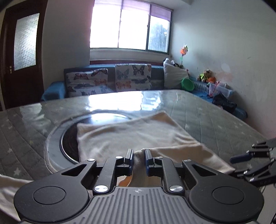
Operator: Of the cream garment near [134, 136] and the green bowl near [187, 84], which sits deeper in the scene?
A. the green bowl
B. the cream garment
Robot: A
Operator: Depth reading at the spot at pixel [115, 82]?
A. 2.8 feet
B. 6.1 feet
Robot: B
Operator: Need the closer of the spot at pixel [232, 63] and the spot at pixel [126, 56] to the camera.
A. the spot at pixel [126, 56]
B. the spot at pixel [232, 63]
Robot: B
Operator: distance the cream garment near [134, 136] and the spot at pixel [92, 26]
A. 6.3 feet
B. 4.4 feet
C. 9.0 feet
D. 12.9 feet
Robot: C
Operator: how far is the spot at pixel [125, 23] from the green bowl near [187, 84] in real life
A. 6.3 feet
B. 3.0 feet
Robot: A
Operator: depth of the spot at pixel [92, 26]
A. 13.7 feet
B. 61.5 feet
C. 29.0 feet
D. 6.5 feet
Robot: D
